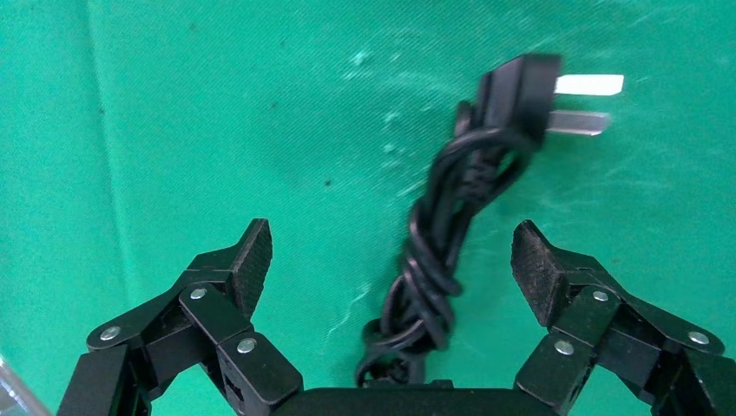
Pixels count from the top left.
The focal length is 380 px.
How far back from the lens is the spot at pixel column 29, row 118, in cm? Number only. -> 21.9
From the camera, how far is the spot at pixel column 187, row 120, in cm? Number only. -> 20.1
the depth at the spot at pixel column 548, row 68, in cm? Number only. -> 13.9
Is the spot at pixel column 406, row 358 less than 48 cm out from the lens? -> Yes
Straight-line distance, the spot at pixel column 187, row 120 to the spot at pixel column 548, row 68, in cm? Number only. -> 17.5
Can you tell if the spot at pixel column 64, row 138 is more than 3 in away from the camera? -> Yes
